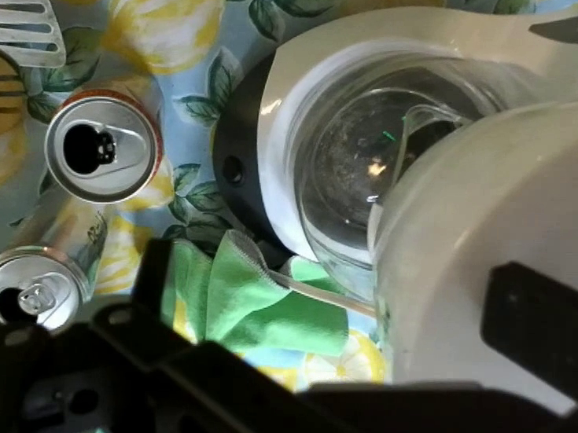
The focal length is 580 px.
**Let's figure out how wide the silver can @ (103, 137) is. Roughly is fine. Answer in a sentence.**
Width-wise, the silver can @ (103, 137) comes in at 56 mm.

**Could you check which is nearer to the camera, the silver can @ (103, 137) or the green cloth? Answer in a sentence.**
From the camera's viewpoint, the closer of the silver can @ (103, 137) and the green cloth is the silver can.

